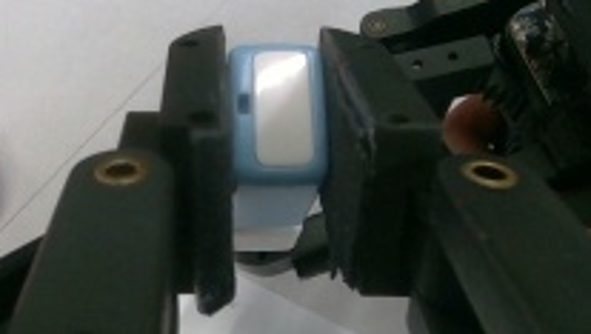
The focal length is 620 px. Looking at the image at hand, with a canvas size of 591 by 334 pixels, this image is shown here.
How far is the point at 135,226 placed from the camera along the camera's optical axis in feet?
0.225

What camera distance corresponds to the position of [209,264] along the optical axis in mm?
93

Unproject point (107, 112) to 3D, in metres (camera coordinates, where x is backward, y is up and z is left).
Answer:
(-0.249, 0.022, 0.078)

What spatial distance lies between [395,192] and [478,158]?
12mm

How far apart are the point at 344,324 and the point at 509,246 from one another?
16.7 centimetres

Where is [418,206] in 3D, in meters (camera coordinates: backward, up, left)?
(-0.089, -0.005, -0.017)

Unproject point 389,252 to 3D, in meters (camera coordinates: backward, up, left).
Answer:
(-0.094, -0.013, -0.014)

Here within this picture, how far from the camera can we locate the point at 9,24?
0.854ft

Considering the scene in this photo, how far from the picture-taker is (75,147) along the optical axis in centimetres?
23.5

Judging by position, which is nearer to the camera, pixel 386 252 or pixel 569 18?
pixel 386 252

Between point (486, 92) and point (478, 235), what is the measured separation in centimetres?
12.6

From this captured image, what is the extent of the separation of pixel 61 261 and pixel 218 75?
0.046m

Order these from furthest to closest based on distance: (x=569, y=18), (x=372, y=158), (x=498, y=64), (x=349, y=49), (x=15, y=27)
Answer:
(x=15, y=27) > (x=498, y=64) > (x=569, y=18) > (x=349, y=49) > (x=372, y=158)

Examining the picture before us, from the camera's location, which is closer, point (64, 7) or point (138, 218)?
point (138, 218)

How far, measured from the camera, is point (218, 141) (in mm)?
86

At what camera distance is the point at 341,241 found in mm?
99

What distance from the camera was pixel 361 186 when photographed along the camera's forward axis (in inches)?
3.51

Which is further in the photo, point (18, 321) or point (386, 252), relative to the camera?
point (386, 252)

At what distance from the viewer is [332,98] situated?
0.103 m

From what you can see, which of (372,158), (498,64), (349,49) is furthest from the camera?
(498,64)

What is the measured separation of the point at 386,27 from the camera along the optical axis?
188 millimetres

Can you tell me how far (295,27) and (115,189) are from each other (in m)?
0.256

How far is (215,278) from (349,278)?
2.1 cm
